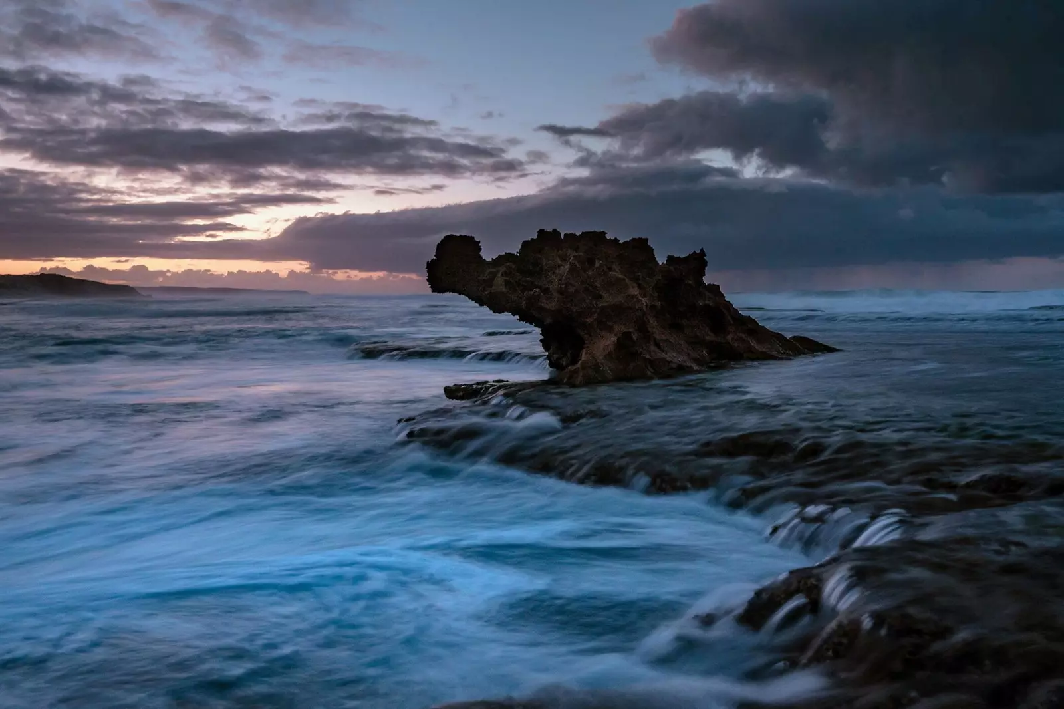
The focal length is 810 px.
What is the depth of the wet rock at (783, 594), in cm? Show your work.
Edges: (737, 616), (822, 586)
Real size ≈ 36.7 cm
Size in the image = √((822 − 737)² + (616 − 586)²) = 90 px
Distance = focal length × real size ÷ size in the image = 810 × 36.7 ÷ 90 = 330.3 cm
